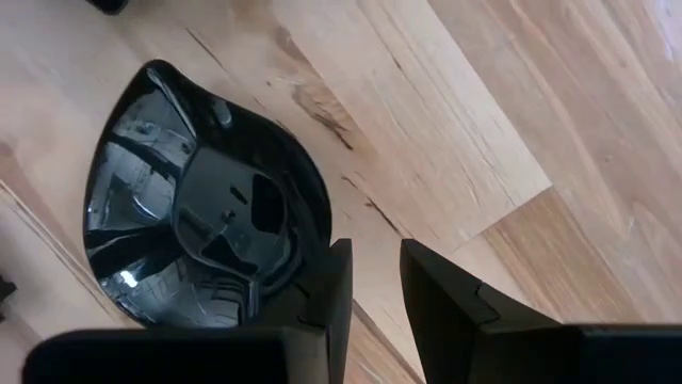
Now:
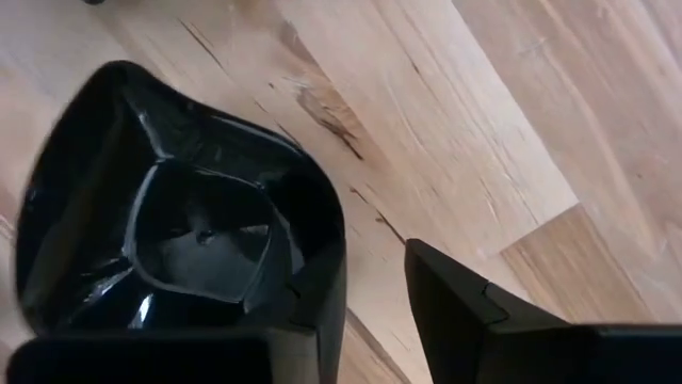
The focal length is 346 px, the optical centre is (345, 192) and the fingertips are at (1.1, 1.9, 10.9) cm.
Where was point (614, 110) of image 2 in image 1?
[580, 100]
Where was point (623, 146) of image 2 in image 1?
[591, 133]
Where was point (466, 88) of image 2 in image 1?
[445, 82]
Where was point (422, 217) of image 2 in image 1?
[408, 201]
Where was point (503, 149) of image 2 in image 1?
[481, 138]
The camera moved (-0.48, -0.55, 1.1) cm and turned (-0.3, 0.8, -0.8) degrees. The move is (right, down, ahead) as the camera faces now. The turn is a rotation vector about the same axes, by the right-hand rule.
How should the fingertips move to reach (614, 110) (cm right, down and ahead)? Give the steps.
Same point in image 1: (580, 100)
Lens distortion: small
Without the rotation = (580, 100) rotated by (0.3, -0.8, 0.8) degrees = (575, 102)
Disparity in x = 575 − 614 = -39 px
Pixels from centre = 575 − 345 = 230 px
Depth = (focal length × move right − pixels from centre × move ahead) ÷ disparity = (346 × (-0.48) − 230 × 1.1) ÷ (-39) = (-166.08 − 253) ÷ (-39) = -419.08 ÷ (-39) = 10.7 cm
Right of the camera ≈ 8.5 cm
Down from the camera ≈ -2.6 cm
From the fingertips = (right, down, depth) − fingertips = (8.5, -2.6, 10.7) − (1.1, 1.9, 10.9) = (7.4, -4.5, -0.2) cm
Would closing now pinch that exact spot? no
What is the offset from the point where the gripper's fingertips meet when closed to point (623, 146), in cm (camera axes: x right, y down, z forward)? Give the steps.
Same point in image 1: (591, 133)
Lens distortion: small
Without the rotation = (591, 133) rotated by (0.3, -0.8, 0.8) degrees = (585, 135)
Disparity in x = 585 − 623 = -38 px
Pixels from centre = 585 − 345 = 240 px
Depth = (focal length × move right − pixels from centre × move ahead) ÷ disparity = (346 × (-0.48) − 240 × 1.1) ÷ (-38) = (-166.08 − 264) ÷ (-38) = -430.08 ÷ (-38) = 11.3 cm
Right of the camera = (x − centre x) × depth ÷ focal length = (623 − 345) × 11.3 ÷ 346 = 9.1 cm
Down from the camera = (y − centre y) × depth ÷ focal length = (146 − 192) × 11.3 ÷ 346 = -1.5 cm
From the fingertips = (right, down, depth) − fingertips = (9.1, -1.5, 11.3) − (1.1, 1.9, 10.9) = (8.0, -3.4, 0.4) cm
Would closing now pinch that exact spot? no
